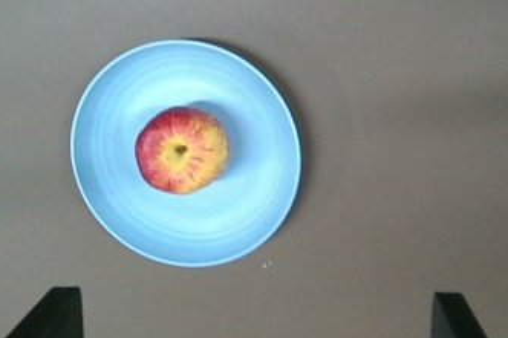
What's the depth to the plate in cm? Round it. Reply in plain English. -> It's roughly 52 cm from the lens.
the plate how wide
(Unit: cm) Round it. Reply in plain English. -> Just about 20 cm.
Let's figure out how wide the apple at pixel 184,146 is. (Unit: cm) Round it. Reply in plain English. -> Probably around 7 cm.
